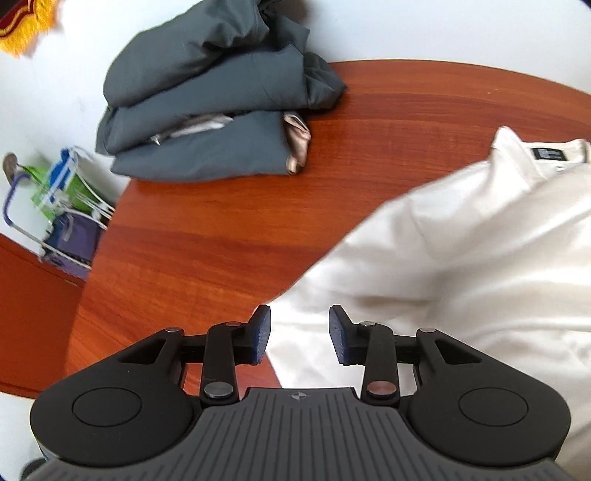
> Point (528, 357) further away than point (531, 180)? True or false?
False.
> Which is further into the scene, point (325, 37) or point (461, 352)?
Point (325, 37).
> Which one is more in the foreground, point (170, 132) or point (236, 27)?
Point (236, 27).
